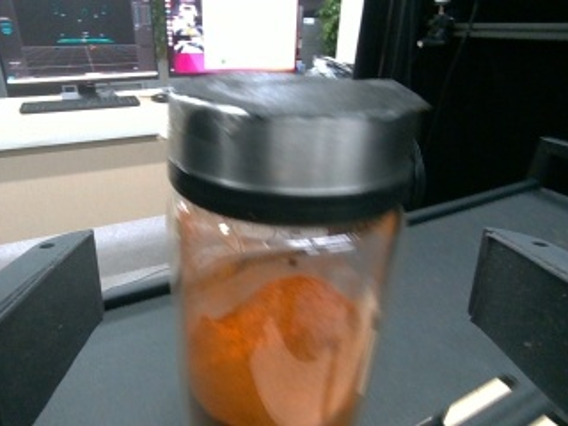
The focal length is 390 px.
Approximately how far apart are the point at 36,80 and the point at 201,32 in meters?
0.757

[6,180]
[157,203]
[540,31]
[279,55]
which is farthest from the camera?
[279,55]

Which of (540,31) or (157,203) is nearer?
(540,31)

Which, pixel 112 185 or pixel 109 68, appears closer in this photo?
pixel 112 185

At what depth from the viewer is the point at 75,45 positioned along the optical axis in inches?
63.08

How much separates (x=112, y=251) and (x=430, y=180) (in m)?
1.517

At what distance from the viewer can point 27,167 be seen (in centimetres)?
124.9

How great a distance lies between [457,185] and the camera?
1.257m

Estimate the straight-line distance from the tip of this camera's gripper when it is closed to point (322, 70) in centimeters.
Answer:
198.4

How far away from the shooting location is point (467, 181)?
4.019 feet

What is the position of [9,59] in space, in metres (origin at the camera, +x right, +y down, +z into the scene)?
(-1.168, -0.656, 1.546)

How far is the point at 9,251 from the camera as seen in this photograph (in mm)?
1331

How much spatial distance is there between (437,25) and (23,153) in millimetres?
1344

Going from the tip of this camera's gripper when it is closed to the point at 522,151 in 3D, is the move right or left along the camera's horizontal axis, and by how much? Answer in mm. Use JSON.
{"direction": "right", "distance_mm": 633}

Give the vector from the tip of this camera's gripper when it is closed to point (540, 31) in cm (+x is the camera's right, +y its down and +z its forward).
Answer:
(61.5, -44.7, 86.2)

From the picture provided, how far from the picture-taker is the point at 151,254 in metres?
1.909

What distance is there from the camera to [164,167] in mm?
1492

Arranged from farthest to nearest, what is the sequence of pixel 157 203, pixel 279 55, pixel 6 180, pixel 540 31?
pixel 279 55, pixel 157 203, pixel 6 180, pixel 540 31

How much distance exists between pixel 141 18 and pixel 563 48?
1.533 m

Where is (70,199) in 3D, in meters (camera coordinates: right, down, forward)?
(-0.792, -0.049, 1.366)

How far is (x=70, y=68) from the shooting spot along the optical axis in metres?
1.627

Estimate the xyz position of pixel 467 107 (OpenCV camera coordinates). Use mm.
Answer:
(532, -307, 1163)

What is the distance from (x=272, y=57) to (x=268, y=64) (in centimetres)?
3.5

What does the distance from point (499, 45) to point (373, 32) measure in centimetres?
32.9

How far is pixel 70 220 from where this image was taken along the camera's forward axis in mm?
1399

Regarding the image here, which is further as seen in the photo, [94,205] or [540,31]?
[94,205]
